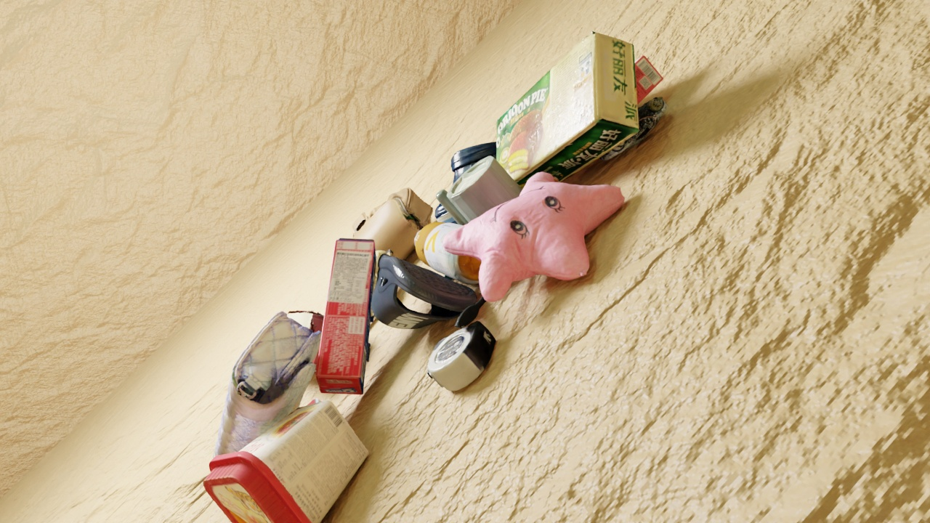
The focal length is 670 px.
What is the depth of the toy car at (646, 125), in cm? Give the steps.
Opposite edges: (656, 96), (608, 160)
Actual span ≈ 9.7 cm
Span in pixels = √((656 - 608)² + (160 - 96)²) = 80 px
Depth = focal length · actual span / span in pixels = 670 · 9.7 / 80 = 81.2 cm
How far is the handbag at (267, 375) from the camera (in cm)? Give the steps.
Opposite edges: (288, 312), (215, 456)
Actual span ≈ 18.8 cm
Span in pixels = √((288 - 215)² + (456 - 312)²) = 161 px
Depth = focal length · actual span / span in pixels = 670 · 18.8 / 161 = 78.2 cm
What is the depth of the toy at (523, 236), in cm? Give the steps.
Opposite edges: (478, 286), (620, 188)
Actual span ≈ 18.4 cm
Span in pixels = √((620 - 478)² + (286 - 188)²) = 173 px
Depth = focal length · actual span / span in pixels = 670 · 18.4 / 173 = 71.3 cm
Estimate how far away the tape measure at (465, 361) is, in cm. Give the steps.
Opposite edges: (488, 329), (436, 382)
Actual span ≈ 7.6 cm
Span in pixels = √((488 - 436)² + (382 - 329)²) = 74 px
Depth = focal length · actual span / span in pixels = 670 · 7.6 / 74 = 68.8 cm
